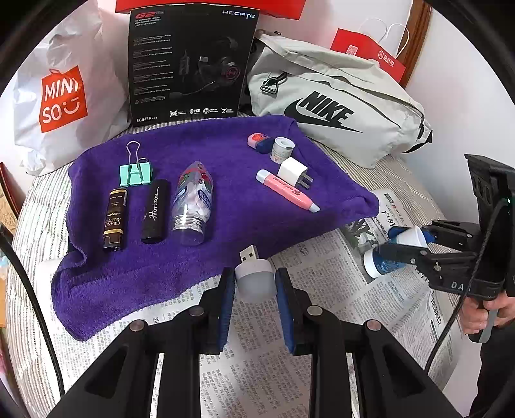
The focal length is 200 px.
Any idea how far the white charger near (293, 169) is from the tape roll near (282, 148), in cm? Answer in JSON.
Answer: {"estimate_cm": 4.4}
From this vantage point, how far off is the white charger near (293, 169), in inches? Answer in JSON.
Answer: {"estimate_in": 9.4}
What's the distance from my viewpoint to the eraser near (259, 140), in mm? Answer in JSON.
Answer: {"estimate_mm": 277}
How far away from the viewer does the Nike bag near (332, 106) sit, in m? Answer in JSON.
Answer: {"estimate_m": 0.287}
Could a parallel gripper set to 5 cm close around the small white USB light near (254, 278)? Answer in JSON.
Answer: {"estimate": true}
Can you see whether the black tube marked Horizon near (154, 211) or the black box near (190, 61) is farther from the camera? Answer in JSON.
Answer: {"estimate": "black box"}
